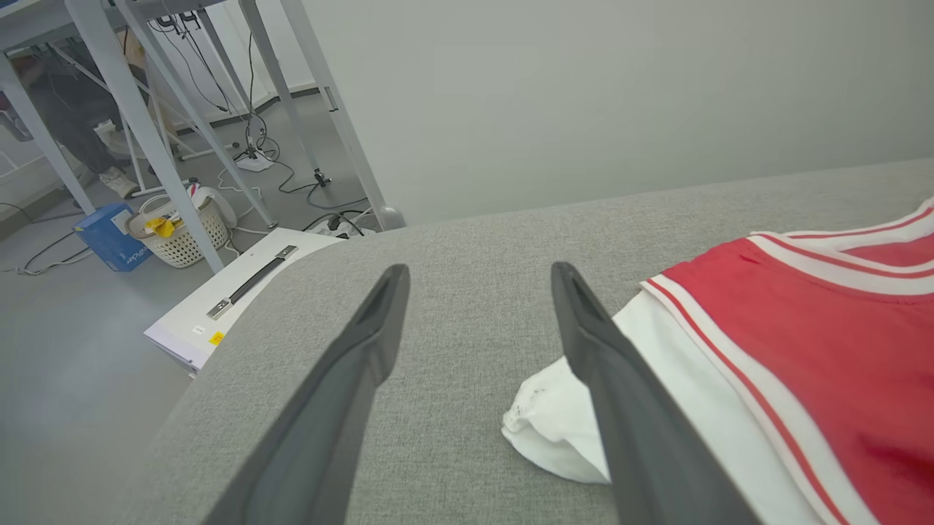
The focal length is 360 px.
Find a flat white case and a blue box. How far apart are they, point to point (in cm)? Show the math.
Flat white case: pixel (241, 292), depth ≈ 60.7 cm
Blue box: pixel (110, 238), depth ≈ 99.7 cm
Offset across the image ≈ 66.4 cm
Depth offset = 99.7 - 60.7 = 39.0 cm
Total distance = sqrt(offset across the image^2 + depth offset^2) = sqrt(66.4^2 + 39.0^2) = 77.0 cm
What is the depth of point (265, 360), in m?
0.247
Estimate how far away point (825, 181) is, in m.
0.275
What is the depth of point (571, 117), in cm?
48.7
